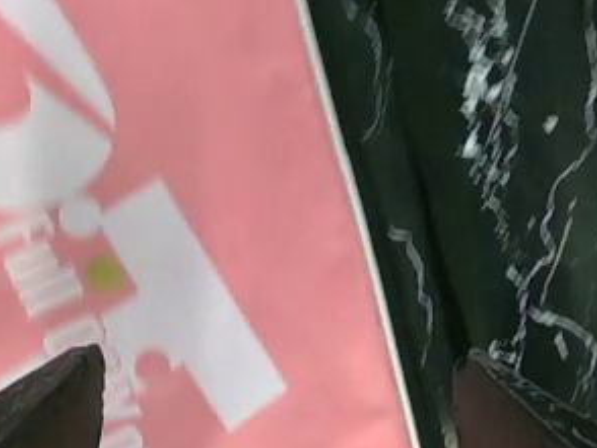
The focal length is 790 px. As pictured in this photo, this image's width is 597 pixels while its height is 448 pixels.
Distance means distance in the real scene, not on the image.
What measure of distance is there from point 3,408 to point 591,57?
283 mm

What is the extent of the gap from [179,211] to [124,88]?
0.139 ft

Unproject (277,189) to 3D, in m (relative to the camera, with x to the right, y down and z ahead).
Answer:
(-0.007, -0.011, 0.266)

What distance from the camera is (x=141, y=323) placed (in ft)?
0.822

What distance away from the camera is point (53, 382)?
121 millimetres

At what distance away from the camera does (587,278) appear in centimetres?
32.4

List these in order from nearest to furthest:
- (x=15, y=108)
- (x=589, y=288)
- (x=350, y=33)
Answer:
(x=15, y=108) < (x=350, y=33) < (x=589, y=288)

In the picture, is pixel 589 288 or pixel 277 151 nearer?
pixel 277 151

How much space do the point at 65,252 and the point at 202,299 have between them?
1.79 inches

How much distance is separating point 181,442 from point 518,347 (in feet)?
0.464

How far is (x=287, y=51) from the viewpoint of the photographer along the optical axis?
267 millimetres

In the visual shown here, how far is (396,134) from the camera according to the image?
0.295 metres

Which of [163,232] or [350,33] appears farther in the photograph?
[350,33]

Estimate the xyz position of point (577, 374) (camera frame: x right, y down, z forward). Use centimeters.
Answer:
(11.5, 6.2, 32.3)

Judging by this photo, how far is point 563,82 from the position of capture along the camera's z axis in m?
0.318

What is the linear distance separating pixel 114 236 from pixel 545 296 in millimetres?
173

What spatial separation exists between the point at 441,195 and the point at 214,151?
9.3cm

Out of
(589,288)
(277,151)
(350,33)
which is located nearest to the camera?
(277,151)

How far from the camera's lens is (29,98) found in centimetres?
24.1

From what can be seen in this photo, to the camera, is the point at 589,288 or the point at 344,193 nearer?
the point at 344,193

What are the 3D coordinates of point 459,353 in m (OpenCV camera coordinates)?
(0.062, 0.051, 0.306)

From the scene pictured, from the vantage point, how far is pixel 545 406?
111 mm

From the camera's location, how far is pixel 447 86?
0.302 metres
